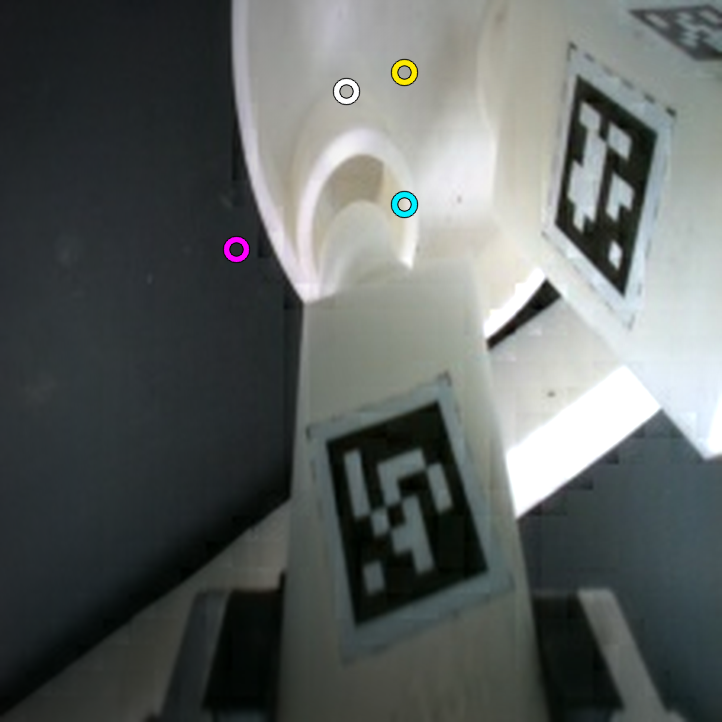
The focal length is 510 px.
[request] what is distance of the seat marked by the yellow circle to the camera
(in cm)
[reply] approx. 14.5 centimetres
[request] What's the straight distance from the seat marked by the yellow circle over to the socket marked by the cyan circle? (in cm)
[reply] approx. 2.5 centimetres
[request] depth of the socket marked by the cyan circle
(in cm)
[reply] approx. 13.5 centimetres
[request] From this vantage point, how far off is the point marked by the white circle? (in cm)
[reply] approx. 13.9 centimetres
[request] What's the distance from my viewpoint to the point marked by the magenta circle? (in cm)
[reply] approx. 15.9 centimetres
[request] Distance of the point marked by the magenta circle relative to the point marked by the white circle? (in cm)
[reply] approx. 4.6 centimetres
